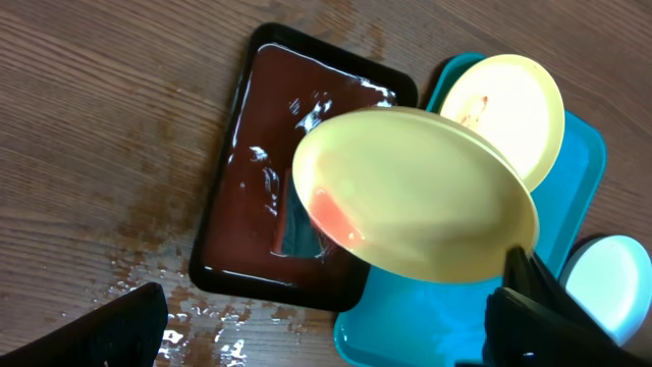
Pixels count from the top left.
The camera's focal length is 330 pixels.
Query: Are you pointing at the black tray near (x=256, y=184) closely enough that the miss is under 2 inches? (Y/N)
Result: N
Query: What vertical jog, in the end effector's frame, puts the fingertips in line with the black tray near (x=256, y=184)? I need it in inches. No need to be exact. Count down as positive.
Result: 3
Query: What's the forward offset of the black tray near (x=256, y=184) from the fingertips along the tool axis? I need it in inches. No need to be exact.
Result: 10
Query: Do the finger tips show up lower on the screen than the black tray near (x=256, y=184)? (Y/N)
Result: Y
